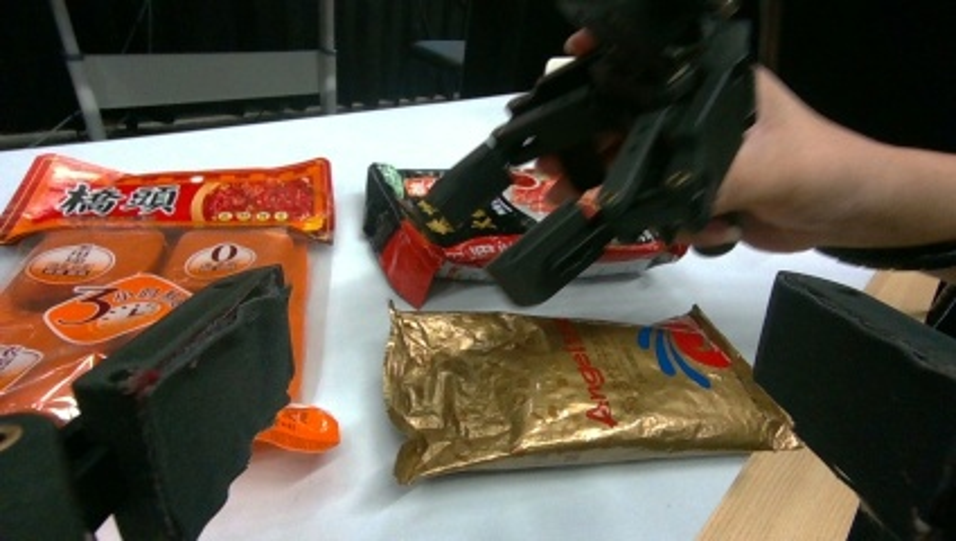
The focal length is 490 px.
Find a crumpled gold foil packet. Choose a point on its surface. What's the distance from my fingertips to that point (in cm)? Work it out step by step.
Where the fingertips would meet: at (522, 298), depth ≈ 11.2 cm
Crumpled gold foil packet: at (564, 391), depth ≈ 21.0 cm
Forward = object depth - fingertip depth = 21.0 - 11.2 = 9.8 cm
Right of the fingertips ≈ 2.8 cm
Down from the fingertips ≈ 4.6 cm
Total distance = sqrt(forward^2 + right^2 + down^2) = sqrt(9.8^2 + 2.8^2 + 4.6^2) = 11.2 cm
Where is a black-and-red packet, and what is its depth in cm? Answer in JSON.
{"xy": [409, 255], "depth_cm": 29.2}
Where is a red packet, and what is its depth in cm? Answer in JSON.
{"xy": [181, 197], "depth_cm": 32.6}
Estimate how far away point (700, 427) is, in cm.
21.2
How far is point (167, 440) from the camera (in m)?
0.06
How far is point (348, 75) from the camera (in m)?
2.48
